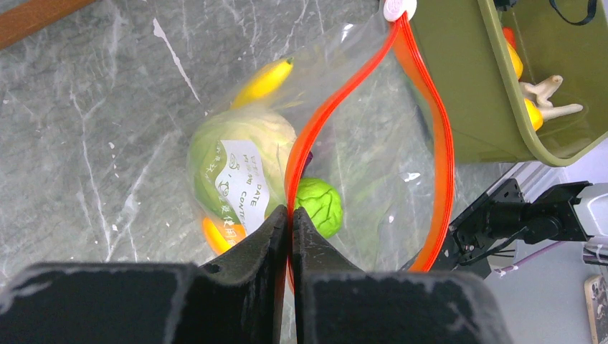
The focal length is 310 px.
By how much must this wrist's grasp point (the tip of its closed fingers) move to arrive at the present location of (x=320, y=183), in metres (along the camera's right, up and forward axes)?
(0.023, 0.009, 0.156)

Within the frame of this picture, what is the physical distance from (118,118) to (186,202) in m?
0.11

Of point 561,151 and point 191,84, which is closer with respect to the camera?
point 191,84

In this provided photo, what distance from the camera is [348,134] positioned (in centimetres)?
43.8

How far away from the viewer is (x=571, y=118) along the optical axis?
19.45 inches

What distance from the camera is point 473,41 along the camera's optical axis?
1.173 feet

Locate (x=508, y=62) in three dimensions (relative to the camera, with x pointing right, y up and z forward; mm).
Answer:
(225, 122, 334)

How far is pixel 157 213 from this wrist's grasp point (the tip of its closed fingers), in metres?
0.23

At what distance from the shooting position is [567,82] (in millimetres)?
502

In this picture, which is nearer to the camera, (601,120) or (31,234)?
(31,234)

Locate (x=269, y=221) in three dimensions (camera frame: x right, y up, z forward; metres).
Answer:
(-0.013, -0.018, 0.118)

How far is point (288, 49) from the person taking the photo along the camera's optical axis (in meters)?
0.41

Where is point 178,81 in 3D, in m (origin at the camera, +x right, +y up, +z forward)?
(-0.138, 0.103, 0.342)

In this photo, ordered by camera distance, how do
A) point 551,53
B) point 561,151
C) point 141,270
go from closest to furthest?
point 141,270, point 561,151, point 551,53

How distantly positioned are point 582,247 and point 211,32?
2.910 ft

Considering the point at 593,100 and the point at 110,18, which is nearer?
the point at 110,18

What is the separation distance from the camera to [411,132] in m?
0.49

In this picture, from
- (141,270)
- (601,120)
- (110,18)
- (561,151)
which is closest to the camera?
(141,270)

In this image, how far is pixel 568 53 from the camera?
49.2 centimetres

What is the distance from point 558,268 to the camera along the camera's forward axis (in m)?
0.65

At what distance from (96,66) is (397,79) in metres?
0.40

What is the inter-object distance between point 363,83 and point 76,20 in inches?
13.79

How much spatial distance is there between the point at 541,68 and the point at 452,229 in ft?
1.05

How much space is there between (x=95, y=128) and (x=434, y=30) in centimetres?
41.4

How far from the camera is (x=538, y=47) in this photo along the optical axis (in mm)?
524

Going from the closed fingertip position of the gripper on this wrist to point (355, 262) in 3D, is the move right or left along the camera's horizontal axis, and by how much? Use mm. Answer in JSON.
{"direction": "right", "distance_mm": 79}

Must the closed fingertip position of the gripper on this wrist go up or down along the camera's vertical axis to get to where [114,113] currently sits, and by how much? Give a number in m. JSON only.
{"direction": "up", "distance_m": 0.079}
